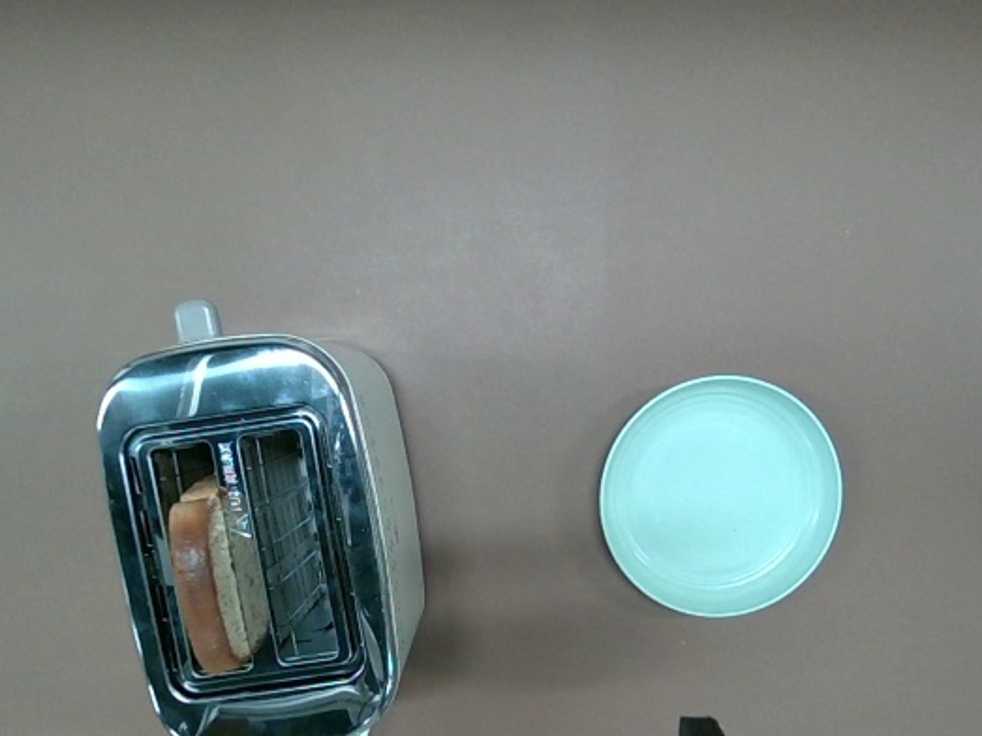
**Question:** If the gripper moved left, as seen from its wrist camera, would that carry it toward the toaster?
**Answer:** Yes.

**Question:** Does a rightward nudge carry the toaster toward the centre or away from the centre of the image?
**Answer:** Toward the centre.

